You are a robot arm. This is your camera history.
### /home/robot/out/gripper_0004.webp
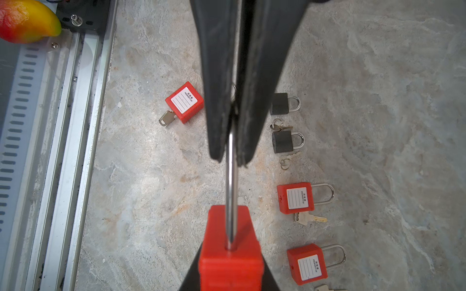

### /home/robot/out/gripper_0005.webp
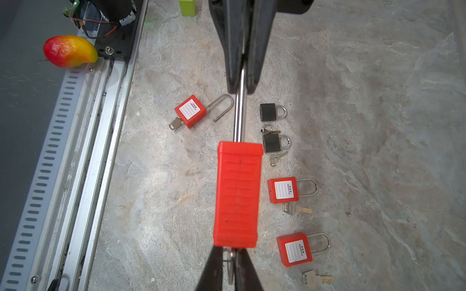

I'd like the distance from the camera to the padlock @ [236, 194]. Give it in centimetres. 7.3cm
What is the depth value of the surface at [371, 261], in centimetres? 28.2cm
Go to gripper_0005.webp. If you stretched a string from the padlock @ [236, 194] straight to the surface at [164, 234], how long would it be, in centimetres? 26.0cm
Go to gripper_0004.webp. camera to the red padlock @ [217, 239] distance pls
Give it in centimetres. 6.6cm
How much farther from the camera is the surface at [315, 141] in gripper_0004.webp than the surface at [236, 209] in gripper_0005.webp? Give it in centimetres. 19.9cm
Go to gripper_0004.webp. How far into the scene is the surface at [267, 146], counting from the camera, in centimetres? 26.7cm
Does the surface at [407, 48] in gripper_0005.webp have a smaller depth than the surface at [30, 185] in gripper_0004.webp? no
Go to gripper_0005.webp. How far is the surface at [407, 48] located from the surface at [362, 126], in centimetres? 21.5cm
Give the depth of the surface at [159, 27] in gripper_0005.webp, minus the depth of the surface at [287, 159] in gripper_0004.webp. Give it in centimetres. 9.4cm
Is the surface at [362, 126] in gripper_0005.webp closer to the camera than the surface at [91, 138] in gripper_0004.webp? no
